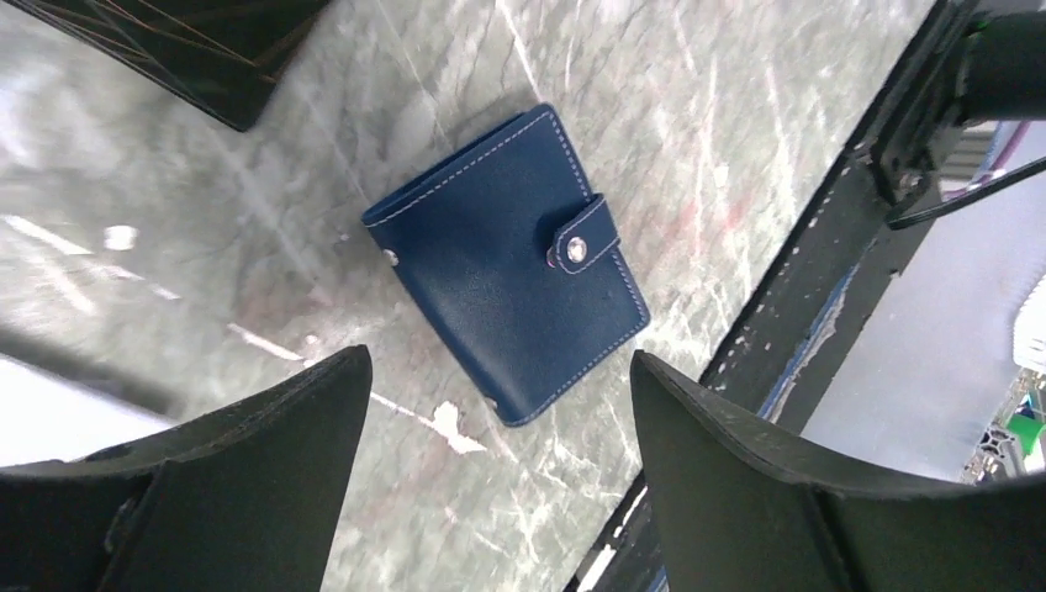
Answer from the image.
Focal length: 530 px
Query: Give me the range from the camera to the card holder at (495, 231). Measure in centimetres. Return JSON.
Result: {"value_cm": 19}
Query: How wide is the card holder at (495, 231), so I know how far to open the claw? Measure in centimetres. Return JSON.
Result: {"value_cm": 8}
